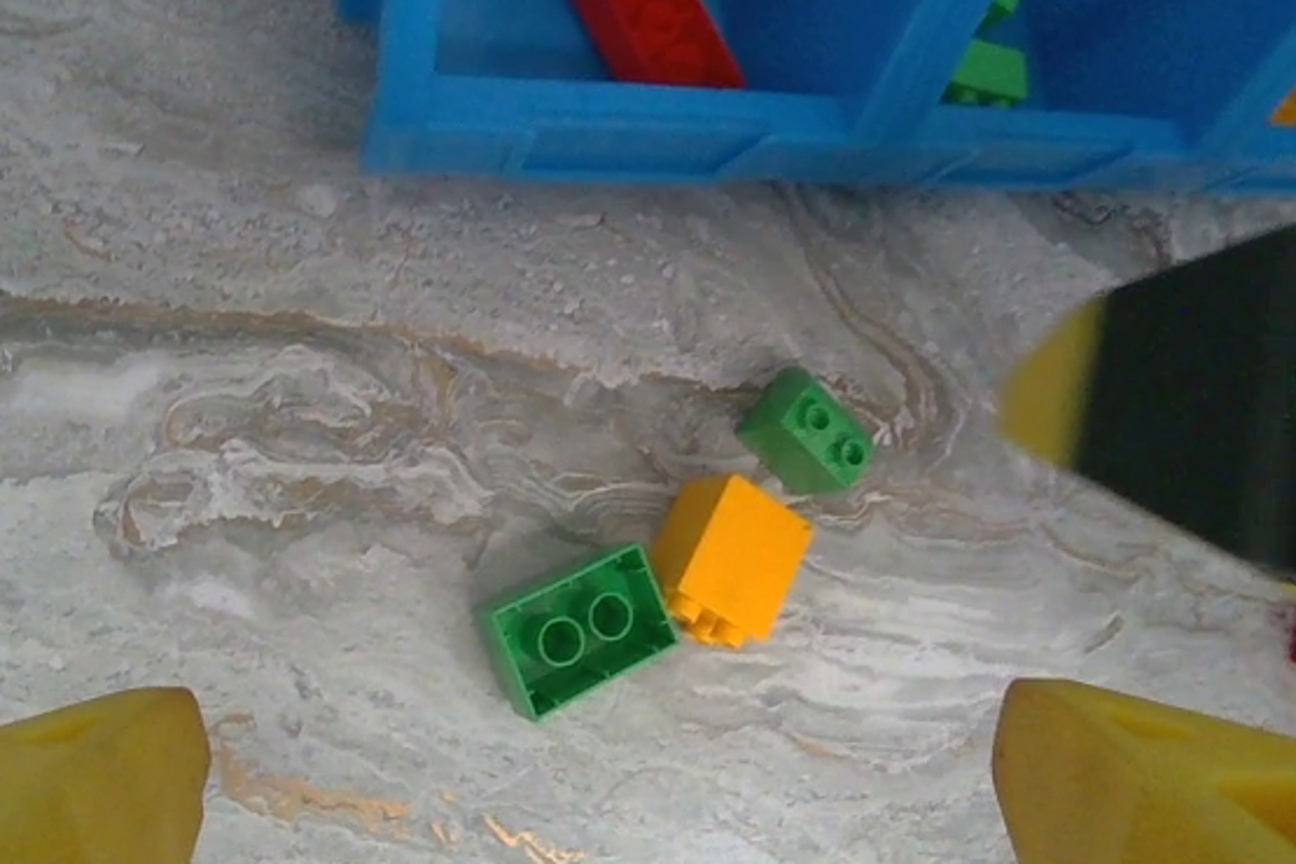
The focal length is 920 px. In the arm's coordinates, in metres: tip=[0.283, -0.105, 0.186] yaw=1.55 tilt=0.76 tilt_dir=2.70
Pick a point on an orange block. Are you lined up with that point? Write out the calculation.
Orange block: at (729, 547)
Where the gripper would land if lowered straight down: (367, 656)
Offset right in the picture ≈ 0.095 m
Offset up in the picture ≈ 0.030 m
Picture right, in the arm's axes = (cos(yaw), sin(yaw)) = (cos(1.55), sin(1.55)) = (0.021, 1.000)
Picture up, in the arm's axes = (-sin(yaw), cos(yaw)) = (-1.000, 0.021)
Move = offset right × picture right + offset up × picture up = 0.095 × (0.021, 1.000) + 0.030 × (-1.000, 0.021) = (-0.028, 0.096) m
New position = tip + move = (0.283, -0.105) + (-0.028, 0.096) = (0.255, -0.009) m
Length of the move = √((-0.028)² + 0.096²) = 0.100 m
Lined up (within 0.02 m)? 0.100 ≥ 0.02, so no
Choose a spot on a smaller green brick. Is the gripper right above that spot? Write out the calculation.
Smaller green brick: at (995, 73)
Where the gripper would land if lowered straight down: (367, 656)
Offset right in the picture ≈ 0.208 m
Offset up in the picture ≈ 0.201 m
Picture right, in the arm's axes = (cos(yaw), sin(yaw)) = (cos(1.55), sin(1.55)) = (0.021, 1.000)
Picture up, in the arm's axes = (-sin(yaw), cos(yaw)) = (-1.000, 0.021)
Move = offset right × picture right + offset up × picture up = 0.208 × (0.021, 1.000) + 0.201 × (-1.000, 0.021) = (-0.197, 0.212) m
New position = tip + move = (0.283, -0.105) + (-0.197, 0.212) = (0.086, 0.107) m
Length of the move = √((-0.197)² + 0.212²) = 0.289 m
Lined up (within 0.02 m)? 0.289 ≥ 0.02, so no
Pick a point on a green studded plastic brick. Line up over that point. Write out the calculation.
Green studded plastic brick: at (568, 633)
Where the gripper would land if lowered straight down: (367, 656)
Offset right in the picture ≈ 0.052 m
Offset up in the picture ≈ 0.006 m
Picture right, in the arm's axes = (cos(yaw), sin(yaw)) = (cos(1.55), sin(1.55)) = (0.021, 1.000)
Picture up, in the arm's axes = (-sin(yaw), cos(yaw)) = (-1.000, 0.021)
Move = offset right × picture right + offset up × picture up = 0.052 × (0.021, 1.000) + 0.006 × (-1.000, 0.021) = (-0.005, 0.052) m
New position = tip + move = (0.283, -0.105) + (-0.005, 0.052) = (0.278, -0.053) m
Length of the move = √((-0.005)² + 0.052²) = 0.052 m
Lined up to begin with (within 0.02 m)? 0.052 ≥ 0.02, so no
